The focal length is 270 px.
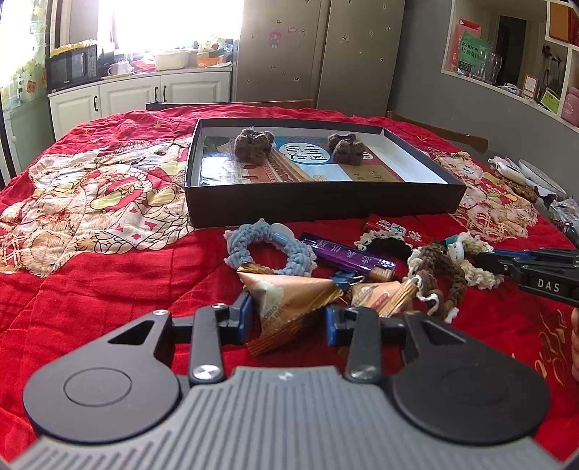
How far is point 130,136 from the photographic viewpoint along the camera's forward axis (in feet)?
1.302

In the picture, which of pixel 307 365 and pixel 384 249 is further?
pixel 384 249

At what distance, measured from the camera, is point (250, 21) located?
102.6cm

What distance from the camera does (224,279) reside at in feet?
0.609

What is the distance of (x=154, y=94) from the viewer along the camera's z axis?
142.6cm

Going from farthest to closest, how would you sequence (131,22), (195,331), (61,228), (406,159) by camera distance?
(131,22)
(406,159)
(61,228)
(195,331)

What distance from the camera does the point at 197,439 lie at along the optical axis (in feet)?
0.123

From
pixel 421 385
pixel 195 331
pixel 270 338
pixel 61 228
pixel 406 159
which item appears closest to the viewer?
pixel 421 385

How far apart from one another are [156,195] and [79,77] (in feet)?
6.004

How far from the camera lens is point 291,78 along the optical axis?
49.65 inches

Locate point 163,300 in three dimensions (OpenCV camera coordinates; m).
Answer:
(-0.083, 0.047, 0.163)

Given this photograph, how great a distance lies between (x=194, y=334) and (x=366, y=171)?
0.320 meters

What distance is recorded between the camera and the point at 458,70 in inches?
37.39

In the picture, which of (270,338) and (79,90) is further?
(79,90)

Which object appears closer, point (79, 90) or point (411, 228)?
point (411, 228)

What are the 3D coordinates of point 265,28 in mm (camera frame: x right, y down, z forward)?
(-105, -1003, 1066)

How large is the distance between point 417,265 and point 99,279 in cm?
23.3

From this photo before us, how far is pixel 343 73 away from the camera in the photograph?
4.234 feet

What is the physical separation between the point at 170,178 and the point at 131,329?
0.809 feet

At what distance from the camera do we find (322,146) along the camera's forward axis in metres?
0.400

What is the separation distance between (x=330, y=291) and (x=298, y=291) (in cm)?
1.6

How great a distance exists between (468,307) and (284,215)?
181 mm

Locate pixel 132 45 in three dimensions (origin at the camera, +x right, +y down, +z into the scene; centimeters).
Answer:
(-120.5, -144.8, 147.5)
